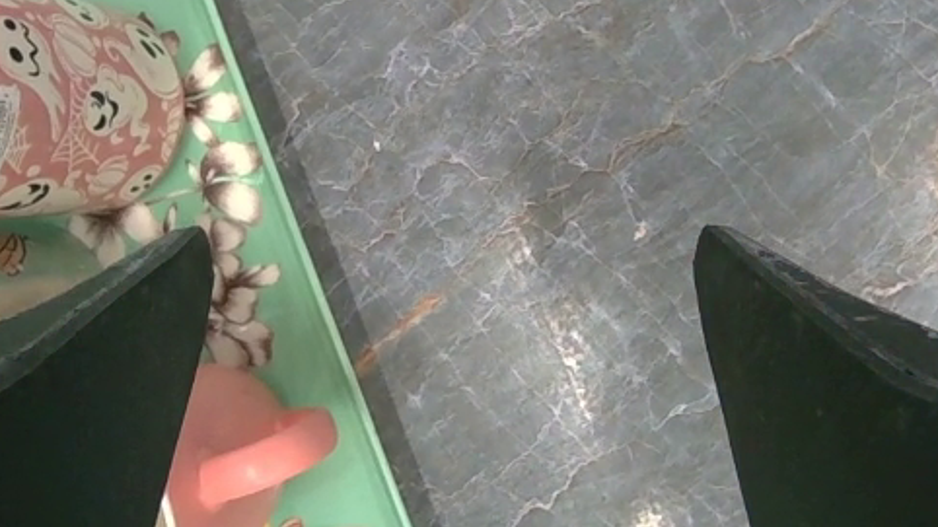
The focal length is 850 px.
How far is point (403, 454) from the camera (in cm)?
32.7
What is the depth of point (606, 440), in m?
0.31
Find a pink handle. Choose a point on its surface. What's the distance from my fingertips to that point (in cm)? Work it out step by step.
Where the fingertips would meet: at (451, 249), depth ≈ 14.9 cm
Pink handle: at (263, 463), depth ≈ 24.1 cm
Forward = object depth − fingertip depth = 24.1 − 14.9 = 9.2 cm
Right of the fingertips ≈ -5.5 cm
Down from the fingertips ≈ 7.3 cm
Straight-line distance = √(forward² + right² + down²) = √(9.2² + (-5.5)² + 7.3²) = 13.0 cm
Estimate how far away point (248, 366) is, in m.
0.34
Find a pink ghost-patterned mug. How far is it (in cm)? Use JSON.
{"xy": [16, 88], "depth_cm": 25.3}
